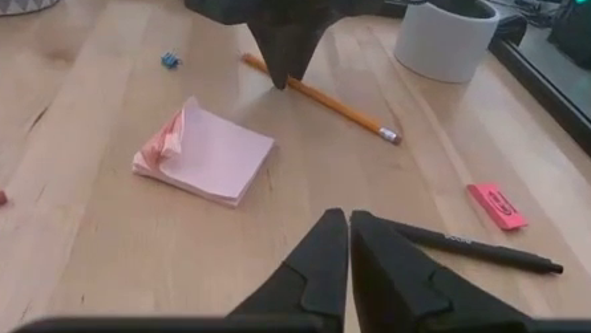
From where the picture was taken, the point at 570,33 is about 308.9 cm away.
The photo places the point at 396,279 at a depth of 7.3 cm.
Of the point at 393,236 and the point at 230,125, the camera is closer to the point at 393,236.
